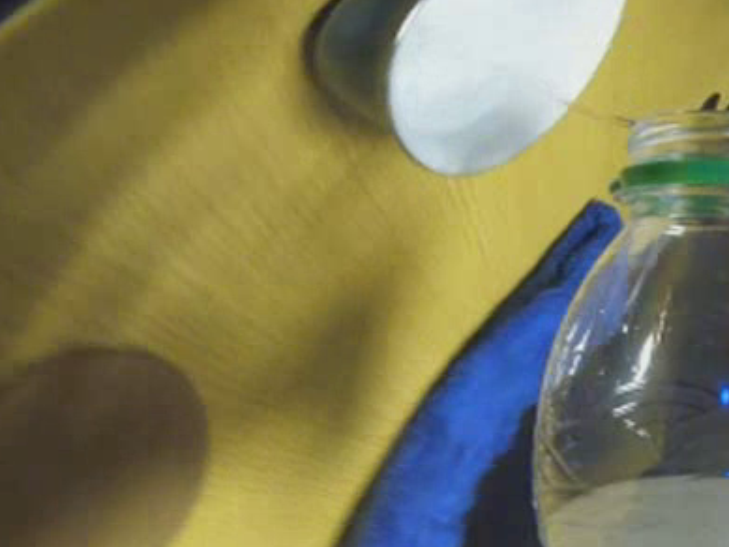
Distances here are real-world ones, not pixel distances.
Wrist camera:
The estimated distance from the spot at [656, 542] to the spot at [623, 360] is 4 cm.
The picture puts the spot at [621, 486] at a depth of 8 cm.
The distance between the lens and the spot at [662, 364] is 8 cm.
